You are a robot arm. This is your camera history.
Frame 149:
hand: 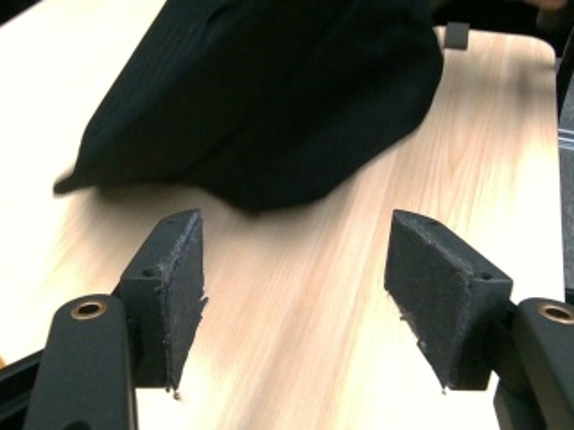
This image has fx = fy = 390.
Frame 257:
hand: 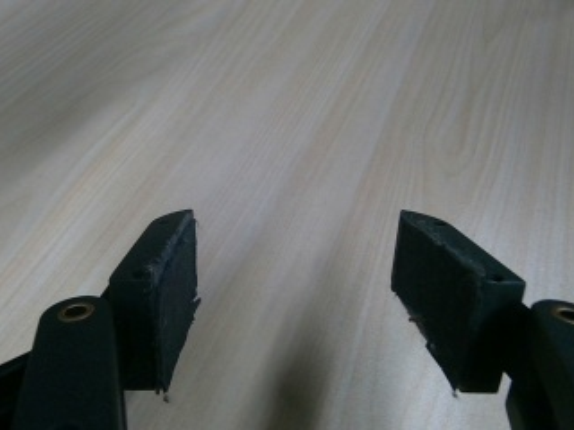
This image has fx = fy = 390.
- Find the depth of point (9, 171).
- approx. 17.2 cm
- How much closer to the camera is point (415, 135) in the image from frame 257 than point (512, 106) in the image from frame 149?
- 12.5 cm
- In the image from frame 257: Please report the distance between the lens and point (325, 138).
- approx. 19.6 cm
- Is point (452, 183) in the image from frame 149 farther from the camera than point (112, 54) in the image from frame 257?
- yes
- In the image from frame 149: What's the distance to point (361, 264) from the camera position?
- approx. 23.9 cm
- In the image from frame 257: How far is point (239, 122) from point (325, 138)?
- approx. 4.4 cm
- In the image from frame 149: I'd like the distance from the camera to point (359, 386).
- approx. 19.7 cm
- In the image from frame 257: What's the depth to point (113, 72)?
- approx. 21.5 cm
